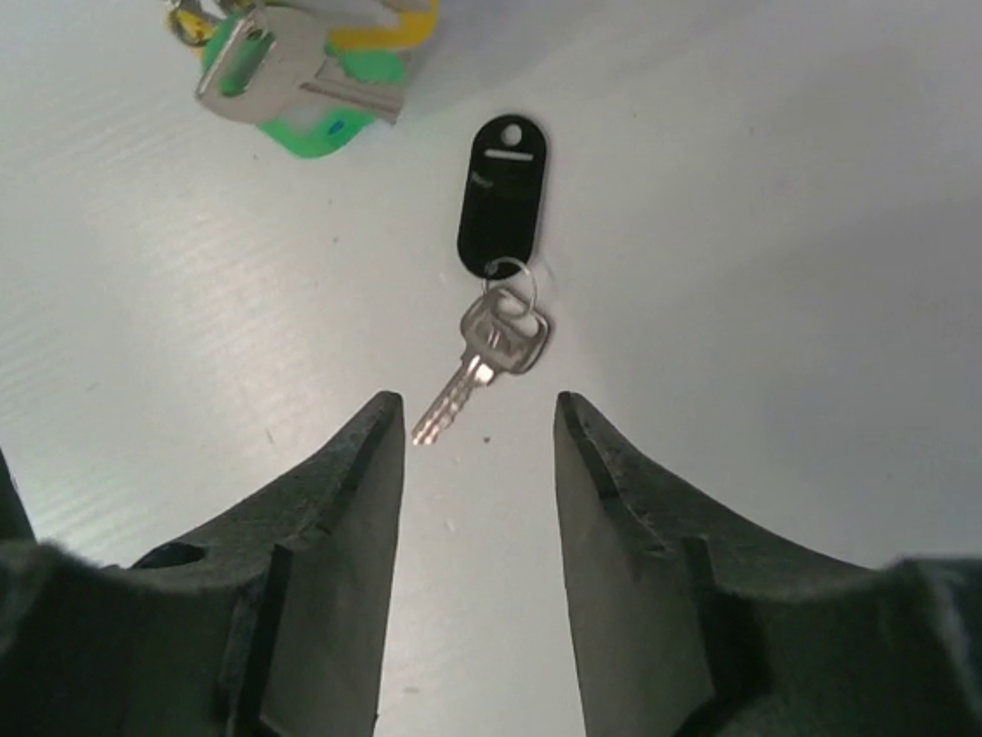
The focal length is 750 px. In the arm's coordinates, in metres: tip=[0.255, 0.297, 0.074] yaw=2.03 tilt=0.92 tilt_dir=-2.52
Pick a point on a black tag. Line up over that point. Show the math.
Black tag: at (508, 153)
Going straight down, the gripper lands at: (525, 382)
Gap right in the picture ≈ -0.005 m
Gap up in the picture ≈ 0.067 m
Picture right, in the arm's axes = (cos(yaw), sin(yaw)) = (cos(2.03), sin(2.03)) = (-0.443, 0.896)
Picture up, in the arm's axes = (-sin(yaw), cos(yaw)) = (-0.896, -0.443)
Move = gap right × picture right + gap up × picture up = -0.005 × (-0.443, 0.896) + 0.067 × (-0.896, -0.443) = (-0.058, -0.034) m
New position = tip + move = (0.255, 0.297) + (-0.058, -0.034) = (0.197, 0.263) m
Distance to move = √((-0.058)² + (-0.034)²) = 0.067 m
Lined up before the move (within 0.02 m)? 0.067 ≥ 0.02, so no
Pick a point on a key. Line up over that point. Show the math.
Key: at (503, 346)
Going straight down, the gripper lands at: (525, 382)
Gap right in the picture ≈ -0.007 m
Gap up in the picture ≈ 0.011 m
Picture right, in the arm's axes = (cos(yaw), sin(yaw)) = (cos(2.03), sin(2.03)) = (-0.443, 0.896)
Picture up, in the arm's axes = (-sin(yaw), cos(yaw)) = (-0.896, -0.443)
Move = gap right × picture right + gap up × picture up = -0.007 × (-0.443, 0.896) + 0.011 × (-0.896, -0.443) = (-0.007, -0.011) m
New position = tip + move = (0.255, 0.297) + (-0.007, -0.011) = (0.248, 0.286) m
Distance to move = √((-0.007)² + (-0.011)²) = 0.013 m
Lined up before the move (within 0.02 m)? 0.013 < 0.02, so yes
